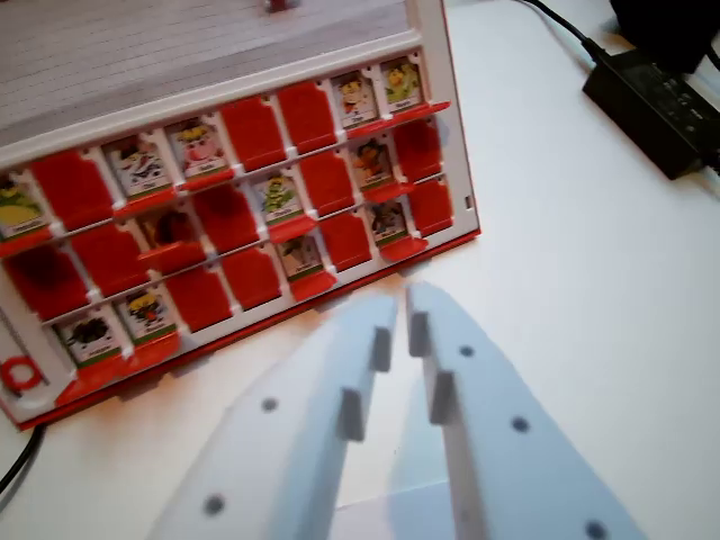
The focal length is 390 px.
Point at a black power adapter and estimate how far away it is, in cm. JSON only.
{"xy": [658, 106], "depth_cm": 31.2}
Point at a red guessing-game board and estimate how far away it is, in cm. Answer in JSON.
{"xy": [242, 191], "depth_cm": 22.4}
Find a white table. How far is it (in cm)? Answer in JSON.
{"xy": [585, 293], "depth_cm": 26.9}
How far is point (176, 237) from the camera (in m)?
0.219
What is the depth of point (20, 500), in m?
0.209
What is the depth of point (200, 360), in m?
0.246
